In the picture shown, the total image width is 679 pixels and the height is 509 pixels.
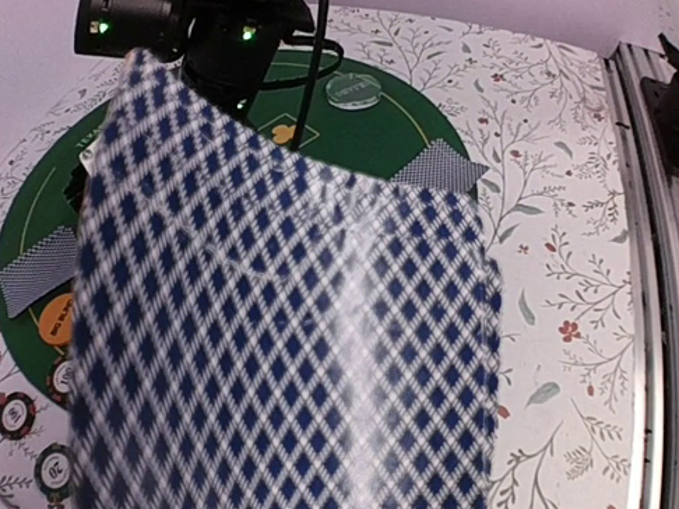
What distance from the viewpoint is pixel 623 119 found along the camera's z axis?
0.50m

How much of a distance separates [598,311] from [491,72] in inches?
13.28

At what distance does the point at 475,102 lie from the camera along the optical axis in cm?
49.7

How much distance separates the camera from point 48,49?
0.52 m

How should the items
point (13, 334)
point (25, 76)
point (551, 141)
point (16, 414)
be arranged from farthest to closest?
point (25, 76), point (551, 141), point (13, 334), point (16, 414)

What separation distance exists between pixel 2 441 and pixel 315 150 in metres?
0.38

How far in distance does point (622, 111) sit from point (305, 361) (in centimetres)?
61.2

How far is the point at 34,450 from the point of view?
0.937 feet

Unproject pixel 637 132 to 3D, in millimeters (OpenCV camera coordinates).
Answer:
(354, -151, 480)

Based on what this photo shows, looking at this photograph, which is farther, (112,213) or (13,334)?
(13,334)

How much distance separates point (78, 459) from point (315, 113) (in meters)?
0.48

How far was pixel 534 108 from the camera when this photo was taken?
1.611 feet

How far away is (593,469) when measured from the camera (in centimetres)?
26.2

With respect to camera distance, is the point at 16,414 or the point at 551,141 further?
the point at 551,141

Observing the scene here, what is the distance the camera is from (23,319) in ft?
1.15

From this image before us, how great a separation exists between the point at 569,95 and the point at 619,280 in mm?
270

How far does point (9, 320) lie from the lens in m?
0.35

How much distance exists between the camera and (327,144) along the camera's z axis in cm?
45.6

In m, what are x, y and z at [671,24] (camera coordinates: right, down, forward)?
(0.311, -0.224, 0.340)

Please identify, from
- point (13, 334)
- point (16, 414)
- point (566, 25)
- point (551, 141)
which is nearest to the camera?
point (16, 414)

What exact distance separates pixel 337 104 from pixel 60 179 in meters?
0.31

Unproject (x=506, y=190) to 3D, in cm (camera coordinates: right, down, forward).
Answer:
(15.1, -5.9, 41.3)

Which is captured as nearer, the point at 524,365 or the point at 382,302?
the point at 382,302
